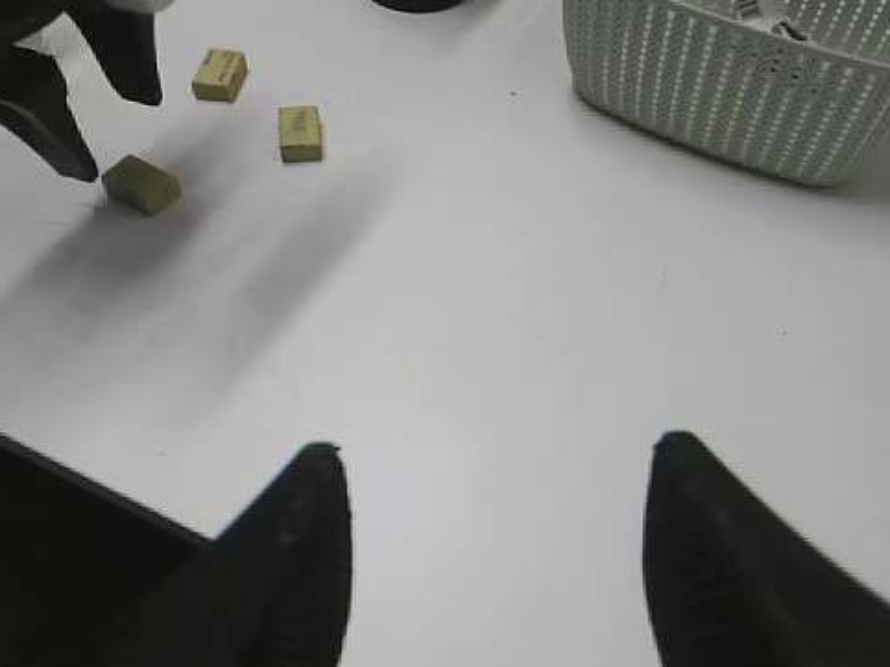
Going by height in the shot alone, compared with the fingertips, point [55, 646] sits lower.
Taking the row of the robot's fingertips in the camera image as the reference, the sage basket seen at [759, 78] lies above it.
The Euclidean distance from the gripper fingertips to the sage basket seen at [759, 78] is 372 mm.
